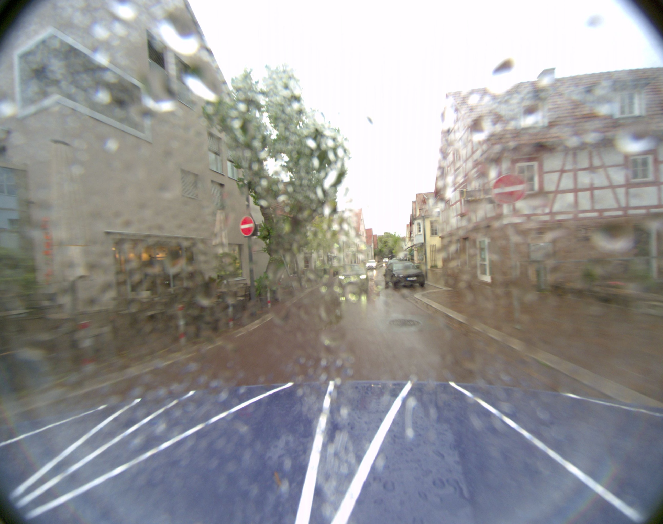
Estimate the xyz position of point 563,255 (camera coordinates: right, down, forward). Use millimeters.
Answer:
(9010, -353, 9082)

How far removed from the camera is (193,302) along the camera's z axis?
16.9 ft

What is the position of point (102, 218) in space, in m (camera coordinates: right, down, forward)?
(-8.58, -1.70, 8.66)

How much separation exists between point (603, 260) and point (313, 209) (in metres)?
12.8

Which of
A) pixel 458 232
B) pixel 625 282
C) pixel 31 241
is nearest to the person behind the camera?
pixel 625 282

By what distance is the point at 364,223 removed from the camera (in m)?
62.2

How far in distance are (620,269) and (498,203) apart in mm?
8129

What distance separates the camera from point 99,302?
845cm

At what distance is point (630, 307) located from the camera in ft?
17.9

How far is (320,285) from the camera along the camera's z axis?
1674 centimetres

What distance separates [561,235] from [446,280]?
8378 mm

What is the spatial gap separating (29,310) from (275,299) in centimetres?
853

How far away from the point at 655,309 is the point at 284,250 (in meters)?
13.0

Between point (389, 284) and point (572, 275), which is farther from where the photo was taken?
point (389, 284)

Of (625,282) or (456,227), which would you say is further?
(456,227)

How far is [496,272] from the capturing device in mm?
9839

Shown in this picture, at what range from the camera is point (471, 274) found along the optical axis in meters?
12.3

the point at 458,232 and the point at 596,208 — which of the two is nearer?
the point at 596,208

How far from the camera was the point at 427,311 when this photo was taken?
779 centimetres

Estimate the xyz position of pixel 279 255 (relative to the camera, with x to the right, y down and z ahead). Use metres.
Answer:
(-3.01, -0.51, 13.20)

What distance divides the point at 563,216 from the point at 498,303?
13.5ft

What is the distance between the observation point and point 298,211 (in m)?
13.3

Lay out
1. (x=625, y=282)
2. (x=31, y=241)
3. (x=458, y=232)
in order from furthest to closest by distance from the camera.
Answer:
(x=458, y=232)
(x=31, y=241)
(x=625, y=282)
